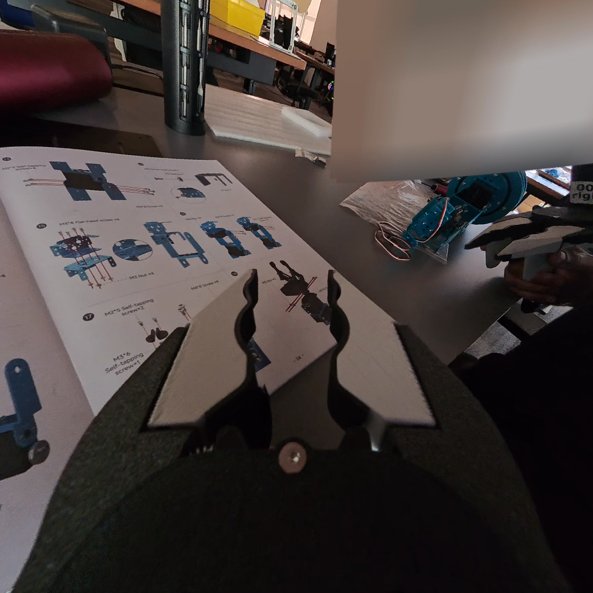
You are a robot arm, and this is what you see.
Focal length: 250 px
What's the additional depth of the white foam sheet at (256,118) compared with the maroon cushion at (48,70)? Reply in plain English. Estimated 263 millimetres.
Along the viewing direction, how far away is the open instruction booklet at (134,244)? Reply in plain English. Roughly 185 millimetres.
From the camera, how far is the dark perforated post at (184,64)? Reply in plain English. Its depth is about 308 millimetres.
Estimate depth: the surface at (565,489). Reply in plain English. 177 millimetres from the camera.
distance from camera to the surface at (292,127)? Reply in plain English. Somewhere near 557 millimetres.
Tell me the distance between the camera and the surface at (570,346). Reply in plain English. Close to 246 millimetres.
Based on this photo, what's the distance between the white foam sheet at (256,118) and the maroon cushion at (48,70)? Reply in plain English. About 340 millimetres.
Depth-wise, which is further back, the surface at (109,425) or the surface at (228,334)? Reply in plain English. Probably the surface at (228,334).
